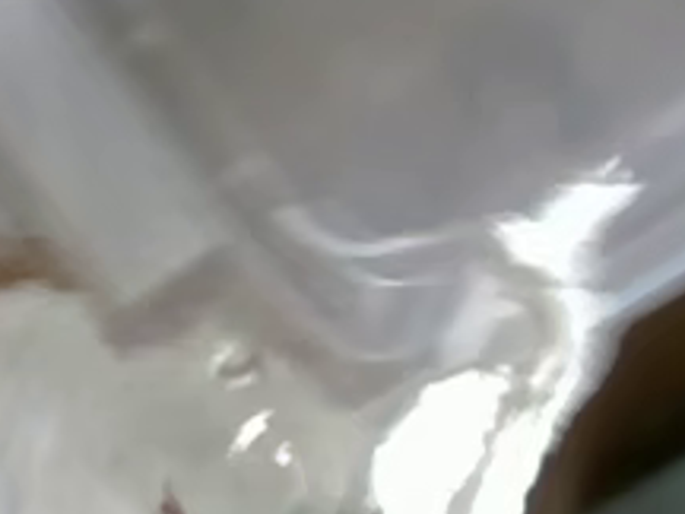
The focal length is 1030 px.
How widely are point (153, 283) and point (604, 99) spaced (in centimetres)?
13.0

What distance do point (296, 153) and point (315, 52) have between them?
29 mm

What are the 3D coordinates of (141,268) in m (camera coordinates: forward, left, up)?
(0.231, 0.045, -0.002)

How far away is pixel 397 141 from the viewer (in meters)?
0.287

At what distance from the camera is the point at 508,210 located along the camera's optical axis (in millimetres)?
286

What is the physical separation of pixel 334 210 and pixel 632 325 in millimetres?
89

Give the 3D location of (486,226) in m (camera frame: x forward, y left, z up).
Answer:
(0.288, -0.040, 0.009)

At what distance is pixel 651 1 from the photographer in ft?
0.877

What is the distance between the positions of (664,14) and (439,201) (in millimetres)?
78

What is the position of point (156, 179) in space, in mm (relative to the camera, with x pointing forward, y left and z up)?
(264, 48, 20)

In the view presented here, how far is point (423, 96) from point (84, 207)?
10.4 cm

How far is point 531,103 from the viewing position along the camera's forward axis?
0.914ft

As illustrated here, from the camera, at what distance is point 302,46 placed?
285 mm

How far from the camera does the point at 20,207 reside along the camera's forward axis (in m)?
0.206

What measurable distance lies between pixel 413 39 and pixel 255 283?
0.080 m

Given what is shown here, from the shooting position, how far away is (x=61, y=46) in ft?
0.855

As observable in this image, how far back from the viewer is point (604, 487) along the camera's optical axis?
0.986 ft

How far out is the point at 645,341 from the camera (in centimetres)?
28.9
